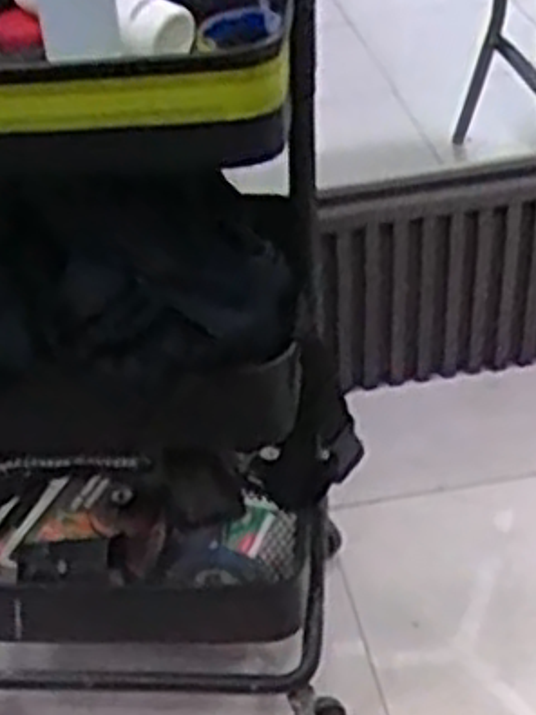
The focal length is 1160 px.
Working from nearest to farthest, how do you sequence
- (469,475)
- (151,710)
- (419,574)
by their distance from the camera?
(151,710) < (419,574) < (469,475)

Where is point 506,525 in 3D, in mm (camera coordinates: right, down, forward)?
(309, 219, 1521)

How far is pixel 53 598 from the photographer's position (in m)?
1.189

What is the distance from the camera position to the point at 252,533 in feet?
4.251

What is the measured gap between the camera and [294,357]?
3.372 feet

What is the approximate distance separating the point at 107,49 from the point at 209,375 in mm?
261

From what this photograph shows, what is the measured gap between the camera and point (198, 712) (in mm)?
1299

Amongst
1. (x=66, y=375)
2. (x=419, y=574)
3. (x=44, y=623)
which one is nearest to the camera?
(x=66, y=375)

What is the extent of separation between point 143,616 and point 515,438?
68.2 centimetres

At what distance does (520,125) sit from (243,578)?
1208 millimetres

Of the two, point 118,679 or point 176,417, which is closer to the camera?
point 176,417

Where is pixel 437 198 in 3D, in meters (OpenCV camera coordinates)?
(0.230, -0.215, 1.627)

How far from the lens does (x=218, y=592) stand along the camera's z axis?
124.1 centimetres

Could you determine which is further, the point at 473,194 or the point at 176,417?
the point at 473,194

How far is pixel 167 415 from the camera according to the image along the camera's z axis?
0.925 metres

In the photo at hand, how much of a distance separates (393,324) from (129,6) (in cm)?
83.4

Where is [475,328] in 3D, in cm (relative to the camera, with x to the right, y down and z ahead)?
(30.1, -4.1, 172.5)

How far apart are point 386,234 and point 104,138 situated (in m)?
0.732

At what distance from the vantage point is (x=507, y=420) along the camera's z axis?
5.557 feet

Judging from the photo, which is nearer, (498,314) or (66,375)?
(66,375)

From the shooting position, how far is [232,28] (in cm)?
103.2

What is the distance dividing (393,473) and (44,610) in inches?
22.77

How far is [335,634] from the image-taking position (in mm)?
1343
